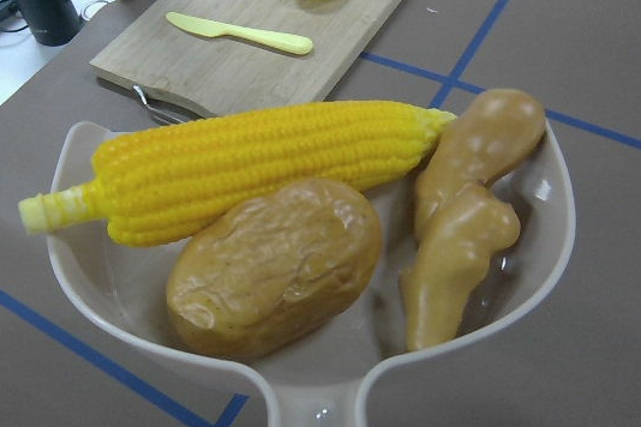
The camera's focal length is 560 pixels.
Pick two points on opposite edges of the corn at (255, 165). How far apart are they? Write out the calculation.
Actual size ~ 15.3 cm
Edges: (20, 214), (444, 126)
Size in the image = sqrt((444 - 20)**2 + (214 - 126)**2) = 433 px
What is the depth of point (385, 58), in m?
0.567
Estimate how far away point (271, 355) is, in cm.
19.2
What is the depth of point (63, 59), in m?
0.615
